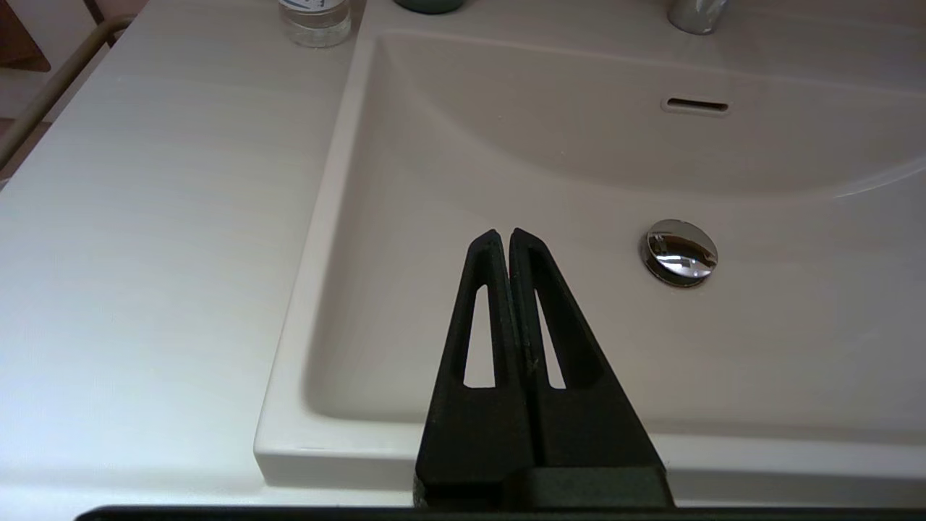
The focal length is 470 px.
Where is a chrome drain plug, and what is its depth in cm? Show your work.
Position in the image: (676, 244)
Edge pixels: (650, 229), (707, 277)
Apparent size = sqrt((707 - 650)**2 + (277 - 229)**2) = 75 px
True size ~ 6.7 cm
Depth = focal length * true size / apparent size = 470 * 6.7 / 75 = 42.0 cm
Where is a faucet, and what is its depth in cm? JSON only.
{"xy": [702, 24], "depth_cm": 42.9}
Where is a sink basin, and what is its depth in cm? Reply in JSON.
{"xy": [548, 129], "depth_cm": 44.3}
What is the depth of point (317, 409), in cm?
24.4
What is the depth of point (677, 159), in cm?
46.1
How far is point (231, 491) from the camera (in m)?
0.257
